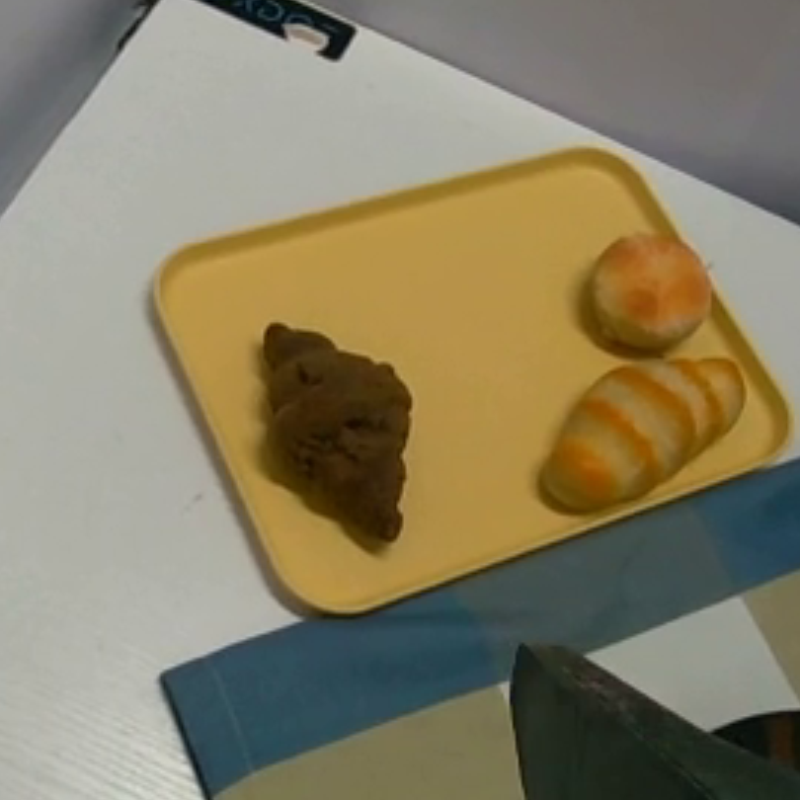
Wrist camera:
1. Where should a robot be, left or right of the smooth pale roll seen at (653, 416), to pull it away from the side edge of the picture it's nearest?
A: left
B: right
A: left
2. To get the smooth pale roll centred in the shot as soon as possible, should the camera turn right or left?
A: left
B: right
B: right
